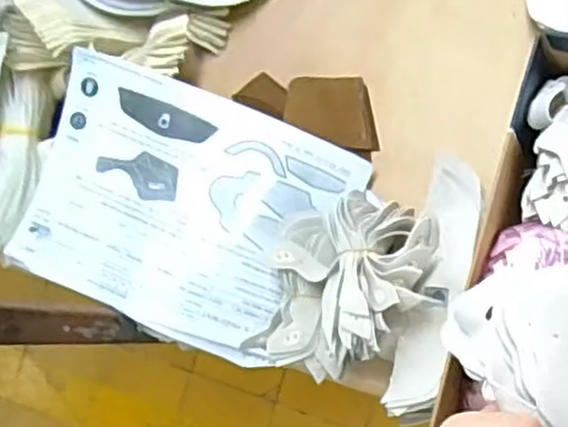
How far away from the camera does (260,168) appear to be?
67.2 cm

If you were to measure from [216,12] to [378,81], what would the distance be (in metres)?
0.17

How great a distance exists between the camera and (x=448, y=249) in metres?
0.59

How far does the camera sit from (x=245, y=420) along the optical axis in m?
1.43

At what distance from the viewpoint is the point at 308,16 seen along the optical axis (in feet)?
2.45

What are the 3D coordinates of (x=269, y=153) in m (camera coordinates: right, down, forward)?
(-0.009, -0.052, 0.673)

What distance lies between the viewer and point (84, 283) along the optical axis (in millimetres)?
701

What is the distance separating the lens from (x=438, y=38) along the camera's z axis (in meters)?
0.70

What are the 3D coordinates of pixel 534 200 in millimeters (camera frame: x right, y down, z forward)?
(201, -11, 556)

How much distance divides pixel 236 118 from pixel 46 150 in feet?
0.62

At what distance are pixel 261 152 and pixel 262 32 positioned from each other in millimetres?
150

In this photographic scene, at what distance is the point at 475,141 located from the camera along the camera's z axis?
0.66 m

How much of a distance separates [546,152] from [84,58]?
42.6 cm

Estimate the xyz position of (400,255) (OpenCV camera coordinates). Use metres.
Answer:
(0.096, 0.035, 0.582)

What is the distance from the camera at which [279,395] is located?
1406 mm

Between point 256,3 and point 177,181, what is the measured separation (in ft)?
0.67

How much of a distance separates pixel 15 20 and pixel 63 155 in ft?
0.42

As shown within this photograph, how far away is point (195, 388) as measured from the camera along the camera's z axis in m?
1.47
